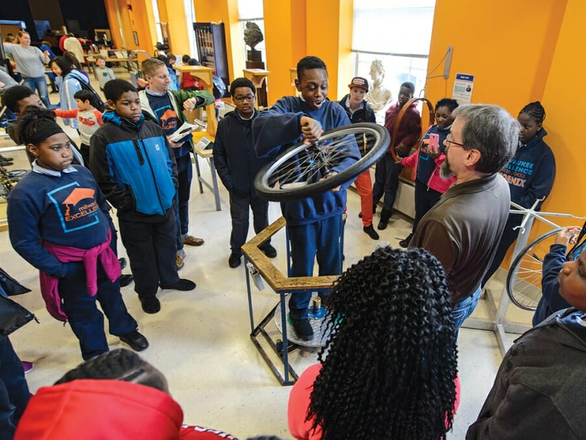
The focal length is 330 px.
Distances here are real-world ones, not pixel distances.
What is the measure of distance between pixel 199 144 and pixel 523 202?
10.9 feet

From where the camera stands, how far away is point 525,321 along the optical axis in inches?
102

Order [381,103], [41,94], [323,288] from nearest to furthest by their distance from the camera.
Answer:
[323,288], [381,103], [41,94]

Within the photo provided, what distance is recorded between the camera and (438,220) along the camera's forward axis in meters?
1.18

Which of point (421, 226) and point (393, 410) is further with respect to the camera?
point (421, 226)

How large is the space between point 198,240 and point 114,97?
175 centimetres

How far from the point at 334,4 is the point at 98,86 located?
10.8 m

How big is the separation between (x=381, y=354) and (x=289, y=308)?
164 centimetres

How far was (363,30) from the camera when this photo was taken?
430 cm

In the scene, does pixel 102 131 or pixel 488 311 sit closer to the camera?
pixel 102 131

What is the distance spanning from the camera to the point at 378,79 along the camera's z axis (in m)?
4.08

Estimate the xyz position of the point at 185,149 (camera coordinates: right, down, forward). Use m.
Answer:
(-1.03, -0.68, 3.23)

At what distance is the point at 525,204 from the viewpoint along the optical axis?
7.99 ft

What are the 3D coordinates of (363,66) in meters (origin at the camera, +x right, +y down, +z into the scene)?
(0.97, -2.09, 4.52)

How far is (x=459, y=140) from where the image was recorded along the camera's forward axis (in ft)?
4.10

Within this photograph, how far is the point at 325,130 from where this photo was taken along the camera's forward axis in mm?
1904

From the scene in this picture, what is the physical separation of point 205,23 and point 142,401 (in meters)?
8.49

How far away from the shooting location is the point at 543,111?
7.44 feet

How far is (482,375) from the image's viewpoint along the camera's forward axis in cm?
212

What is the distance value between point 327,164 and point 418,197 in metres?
1.92

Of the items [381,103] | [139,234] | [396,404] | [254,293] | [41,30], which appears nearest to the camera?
[396,404]

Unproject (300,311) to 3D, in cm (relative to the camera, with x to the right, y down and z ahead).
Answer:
(5, 60, 218)

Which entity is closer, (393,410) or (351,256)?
(393,410)
